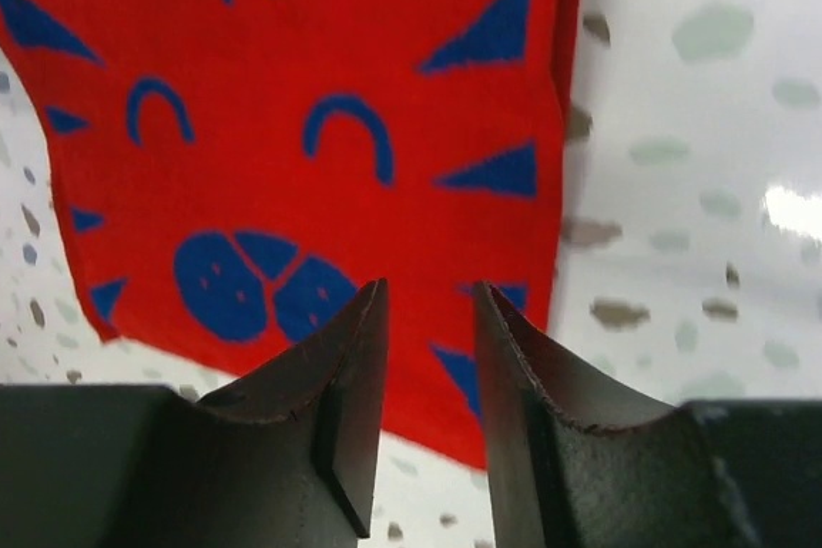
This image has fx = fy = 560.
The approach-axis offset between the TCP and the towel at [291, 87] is 87 mm.
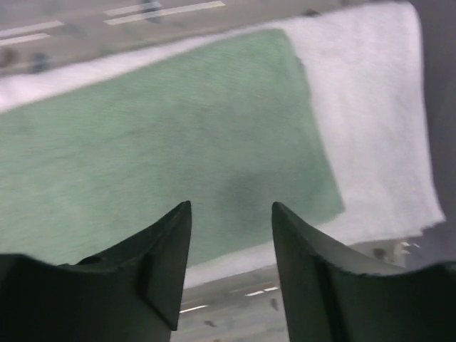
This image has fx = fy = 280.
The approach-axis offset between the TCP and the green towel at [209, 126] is 56 mm.
